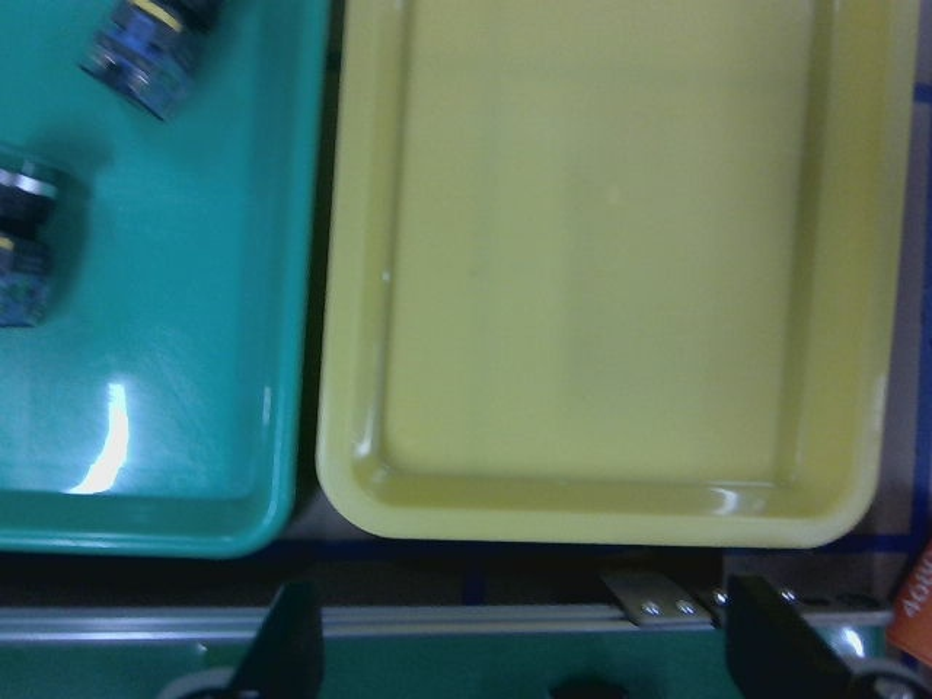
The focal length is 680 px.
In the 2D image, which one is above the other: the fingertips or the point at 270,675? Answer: The fingertips
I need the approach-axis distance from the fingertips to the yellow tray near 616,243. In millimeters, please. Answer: About 184 millimeters
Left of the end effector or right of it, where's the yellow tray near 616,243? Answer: Right
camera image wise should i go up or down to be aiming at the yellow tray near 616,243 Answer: Up
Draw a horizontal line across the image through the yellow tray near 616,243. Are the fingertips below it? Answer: Yes
